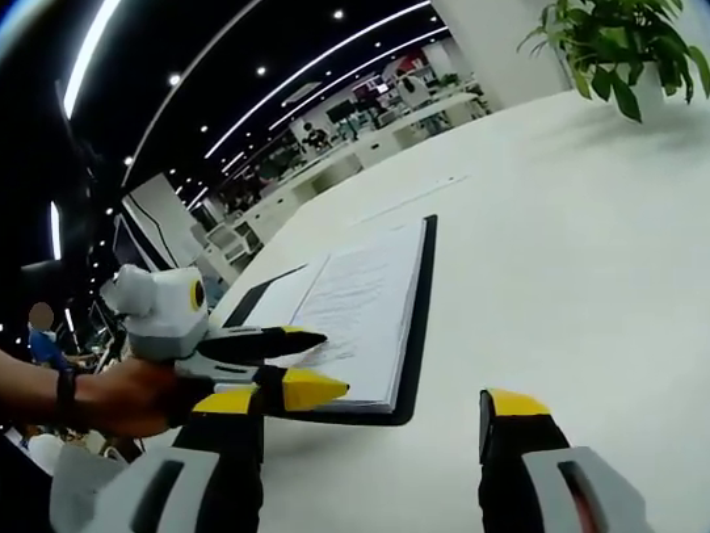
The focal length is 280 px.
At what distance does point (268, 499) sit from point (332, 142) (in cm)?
592.7

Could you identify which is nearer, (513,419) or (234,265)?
(513,419)

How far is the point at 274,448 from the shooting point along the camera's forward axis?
21.6 centimetres

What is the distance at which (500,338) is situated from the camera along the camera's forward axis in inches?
7.37

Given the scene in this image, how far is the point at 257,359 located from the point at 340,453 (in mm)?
128

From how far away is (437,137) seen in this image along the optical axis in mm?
934

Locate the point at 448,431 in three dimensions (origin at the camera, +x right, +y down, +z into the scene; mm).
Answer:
(61, 109, 153)

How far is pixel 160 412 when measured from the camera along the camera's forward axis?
0.167 metres

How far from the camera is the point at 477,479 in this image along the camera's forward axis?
0.114 metres

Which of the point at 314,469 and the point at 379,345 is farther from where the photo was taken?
the point at 379,345

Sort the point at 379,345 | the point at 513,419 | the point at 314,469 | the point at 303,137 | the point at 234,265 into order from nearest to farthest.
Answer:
the point at 513,419 → the point at 314,469 → the point at 379,345 → the point at 234,265 → the point at 303,137

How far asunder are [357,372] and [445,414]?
9.0 centimetres

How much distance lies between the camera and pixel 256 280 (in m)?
0.704

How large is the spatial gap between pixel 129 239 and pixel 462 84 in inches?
226.60

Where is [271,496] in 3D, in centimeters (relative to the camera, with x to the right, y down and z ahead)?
(-7.5, 19.6, 16.8)

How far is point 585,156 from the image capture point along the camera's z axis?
297mm

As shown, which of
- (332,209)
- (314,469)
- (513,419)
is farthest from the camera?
(332,209)

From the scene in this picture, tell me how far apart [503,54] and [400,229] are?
2.653m

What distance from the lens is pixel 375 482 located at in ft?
0.480

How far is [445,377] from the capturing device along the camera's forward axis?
0.624 ft

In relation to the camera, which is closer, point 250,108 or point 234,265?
point 234,265

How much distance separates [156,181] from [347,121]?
3999mm

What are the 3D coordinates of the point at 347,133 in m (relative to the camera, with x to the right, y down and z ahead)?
(-0.187, -2.834, 5.431)
